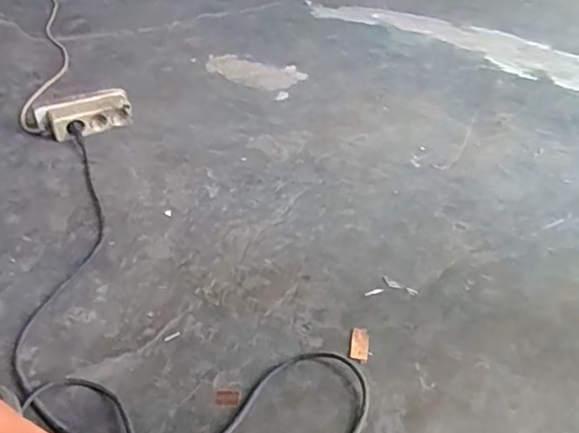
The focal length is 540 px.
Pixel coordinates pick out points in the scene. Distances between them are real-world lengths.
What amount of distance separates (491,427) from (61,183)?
785 millimetres

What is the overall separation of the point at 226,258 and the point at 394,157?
41.5 cm

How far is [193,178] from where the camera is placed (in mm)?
998

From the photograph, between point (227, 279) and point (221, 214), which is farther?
point (221, 214)

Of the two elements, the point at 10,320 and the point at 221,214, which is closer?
the point at 10,320

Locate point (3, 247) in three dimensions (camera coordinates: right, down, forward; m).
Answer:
(-0.431, 0.047, 0.816)

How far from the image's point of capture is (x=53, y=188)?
0.951 meters

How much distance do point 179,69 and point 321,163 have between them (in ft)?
1.850

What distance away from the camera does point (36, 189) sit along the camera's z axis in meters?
0.931

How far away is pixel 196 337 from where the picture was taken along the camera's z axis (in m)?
0.692

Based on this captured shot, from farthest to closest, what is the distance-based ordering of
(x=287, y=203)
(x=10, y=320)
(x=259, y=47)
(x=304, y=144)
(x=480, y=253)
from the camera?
(x=259, y=47)
(x=304, y=144)
(x=287, y=203)
(x=480, y=253)
(x=10, y=320)

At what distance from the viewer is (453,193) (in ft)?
3.120

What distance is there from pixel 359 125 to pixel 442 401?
662 mm

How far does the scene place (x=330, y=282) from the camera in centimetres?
78.2

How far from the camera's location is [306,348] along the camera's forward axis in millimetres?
685

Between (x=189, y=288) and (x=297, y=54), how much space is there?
3.110ft

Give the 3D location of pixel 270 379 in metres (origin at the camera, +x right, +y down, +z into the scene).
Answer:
(-0.022, 0.195, 0.645)

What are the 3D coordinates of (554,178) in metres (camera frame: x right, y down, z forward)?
(0.492, -0.071, 1.005)

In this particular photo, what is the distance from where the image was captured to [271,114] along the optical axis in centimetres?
122.5

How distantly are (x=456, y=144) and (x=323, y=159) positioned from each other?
272 mm

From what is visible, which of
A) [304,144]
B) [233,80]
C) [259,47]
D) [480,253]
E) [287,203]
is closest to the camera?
[480,253]

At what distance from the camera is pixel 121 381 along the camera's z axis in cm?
63.4

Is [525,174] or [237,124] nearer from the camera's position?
[525,174]
